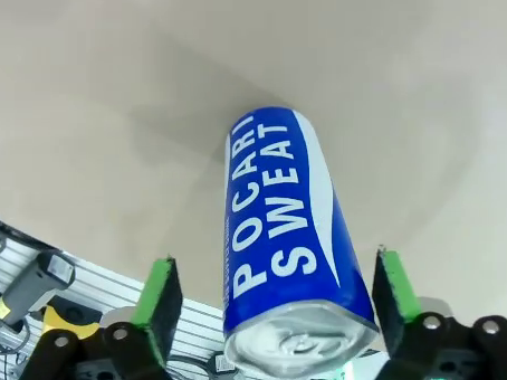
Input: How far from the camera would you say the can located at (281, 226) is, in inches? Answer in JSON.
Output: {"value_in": 4.9}
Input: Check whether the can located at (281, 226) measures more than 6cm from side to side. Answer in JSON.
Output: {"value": false}
